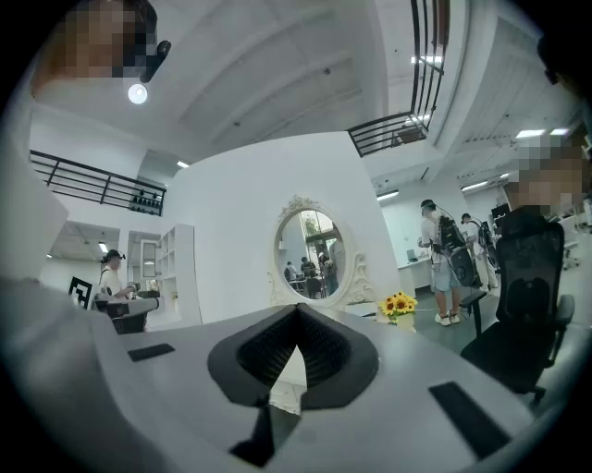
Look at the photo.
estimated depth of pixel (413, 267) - 8 feet.
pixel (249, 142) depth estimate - 13 feet.
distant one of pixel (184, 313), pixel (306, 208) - Pixel (184, 313).
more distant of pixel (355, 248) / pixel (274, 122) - Pixel (274, 122).
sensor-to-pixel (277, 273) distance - 3 feet.
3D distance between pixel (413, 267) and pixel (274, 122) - 18 feet.
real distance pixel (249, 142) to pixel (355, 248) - 16 feet.
